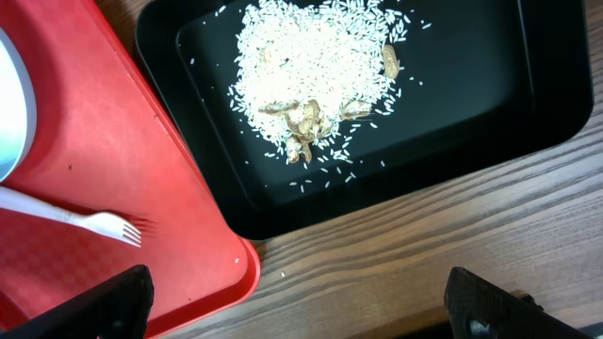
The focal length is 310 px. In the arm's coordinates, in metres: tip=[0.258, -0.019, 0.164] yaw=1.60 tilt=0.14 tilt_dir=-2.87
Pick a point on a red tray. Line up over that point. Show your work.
Red tray: at (107, 163)
Spot straight below the gripper: (306, 151)
Gap right in the image ≈ -0.180 m
Gap up in the image ≈ -0.015 m
Image right, in the arm's axes = (cos(yaw), sin(yaw)) = (cos(1.60), sin(1.60)) = (-0.029, 1.000)
Image up, in the arm's axes = (-sin(yaw), cos(yaw)) = (-1.000, -0.029)
Move = gap right * image right + gap up * image up = -0.180 * (-0.029, 1.000) + (-0.015) * (-1.000, -0.029) = (0.020, -0.180) m
Goal = tip + move = (0.258, -0.019) + (0.020, -0.180) = (0.278, -0.199) m
Length of the move = sqrt(0.020^2 + (-0.180)^2) = 0.181 m
Lined up before the move (within 0.02 m)? 0.181 >= 0.02, so no
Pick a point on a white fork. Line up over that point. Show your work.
White fork: at (104, 222)
Spot straight below the gripper: (306, 151)
Gap right in the image ≈ -0.191 m
Gap up in the image ≈ -0.072 m
Image right, in the arm's axes = (cos(yaw), sin(yaw)) = (cos(1.60), sin(1.60)) = (-0.029, 1.000)
Image up, in the arm's axes = (-sin(yaw), cos(yaw)) = (-1.000, -0.029)
Move = gap right * image right + gap up * image up = -0.191 * (-0.029, 1.000) + (-0.072) * (-1.000, -0.029) = (0.078, -0.189) m
Goal = tip + move = (0.258, -0.019) + (0.078, -0.189) = (0.336, -0.208) m
Length of the move = sqrt(0.078^2 + (-0.189)^2) = 0.204 m
Lined up before the move (within 0.02 m)? 0.204 >= 0.02, so no
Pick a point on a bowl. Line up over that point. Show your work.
Bowl: at (17, 99)
Spot straight below the gripper: (306, 151)
Gap right in the image ≈ -0.243 m
Gap up in the image ≈ 0.042 m
Image right, in the arm's axes = (cos(yaw), sin(yaw)) = (cos(1.60), sin(1.60)) = (-0.029, 1.000)
Image up, in the arm's axes = (-sin(yaw), cos(yaw)) = (-1.000, -0.029)
Move = gap right * image right + gap up * image up = -0.243 * (-0.029, 1.000) + 0.042 * (-1.000, -0.029) = (-0.035, -0.244) m
Goal = tip + move = (0.258, -0.019) + (-0.035, -0.244) = (0.223, -0.263) m
Length of the move = sqrt((-0.035)^2 + (-0.244)^2) = 0.246 m
Lined up before the move (within 0.02 m)? 0.246 >= 0.02, so no
